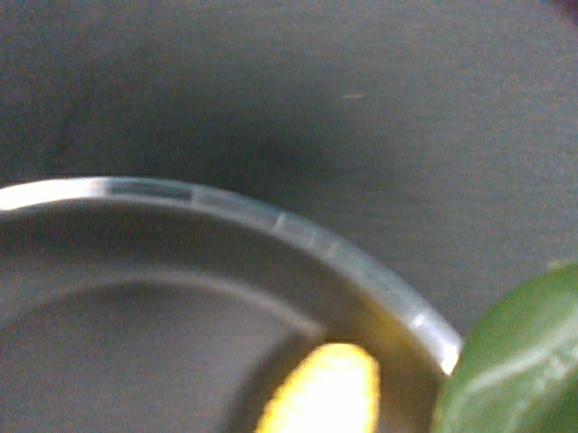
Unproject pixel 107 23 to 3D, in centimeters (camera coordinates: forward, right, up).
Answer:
(18.0, -5.9, 6.3)

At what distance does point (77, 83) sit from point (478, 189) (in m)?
0.134

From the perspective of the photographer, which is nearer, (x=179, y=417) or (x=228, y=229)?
(x=228, y=229)

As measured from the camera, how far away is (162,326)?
0.178m

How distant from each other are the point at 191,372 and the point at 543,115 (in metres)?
0.139

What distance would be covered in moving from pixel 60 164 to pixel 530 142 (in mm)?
151

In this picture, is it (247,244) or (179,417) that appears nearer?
(247,244)

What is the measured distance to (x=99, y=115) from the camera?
18.0cm

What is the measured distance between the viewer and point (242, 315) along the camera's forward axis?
0.177m

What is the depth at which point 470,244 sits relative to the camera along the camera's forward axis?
177mm

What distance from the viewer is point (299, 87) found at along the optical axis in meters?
0.178

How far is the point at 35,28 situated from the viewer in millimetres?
181

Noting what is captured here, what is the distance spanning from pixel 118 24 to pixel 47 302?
0.093m

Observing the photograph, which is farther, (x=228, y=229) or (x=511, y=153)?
(x=511, y=153)

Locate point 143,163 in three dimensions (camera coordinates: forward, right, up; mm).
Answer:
(180, -48, 18)

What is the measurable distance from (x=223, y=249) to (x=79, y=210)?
0.134 feet

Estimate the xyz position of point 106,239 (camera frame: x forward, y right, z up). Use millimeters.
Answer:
(165, -55, -7)

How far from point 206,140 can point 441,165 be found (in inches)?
3.01

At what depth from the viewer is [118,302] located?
0.178m

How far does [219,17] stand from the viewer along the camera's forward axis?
0.587 ft

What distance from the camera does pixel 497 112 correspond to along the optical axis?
176 mm
